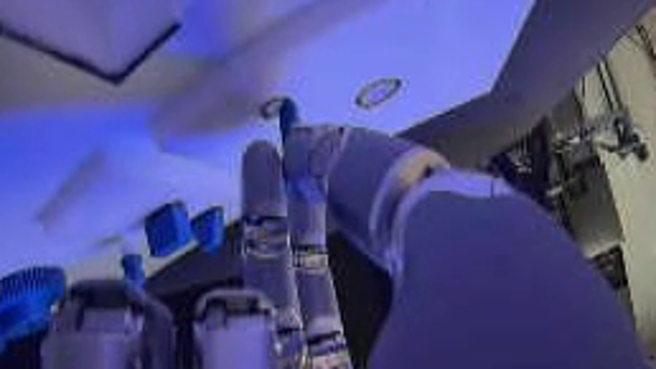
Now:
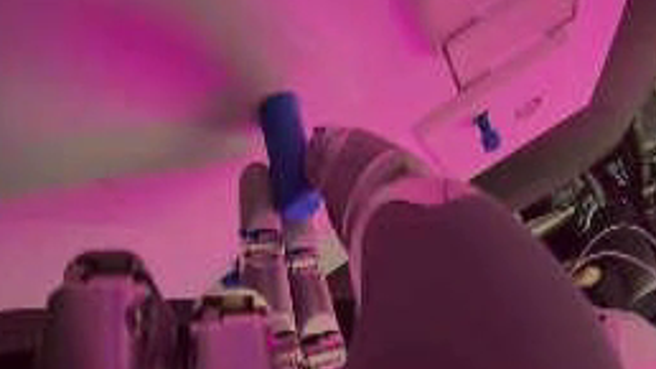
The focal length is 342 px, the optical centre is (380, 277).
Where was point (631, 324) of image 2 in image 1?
hidden
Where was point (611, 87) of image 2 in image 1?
[525, 74]
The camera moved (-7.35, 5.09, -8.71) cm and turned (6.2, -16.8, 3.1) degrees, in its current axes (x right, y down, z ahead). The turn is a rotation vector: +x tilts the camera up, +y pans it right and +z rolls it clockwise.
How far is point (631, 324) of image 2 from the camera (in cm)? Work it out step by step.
Same point in image 1: hidden, so can't triangulate
Depth ≈ 42.5 cm
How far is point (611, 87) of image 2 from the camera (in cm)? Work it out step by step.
Same point in image 1: (525, 74)
Lens distortion: too large to triangulate
Depth ≈ 29.8 cm
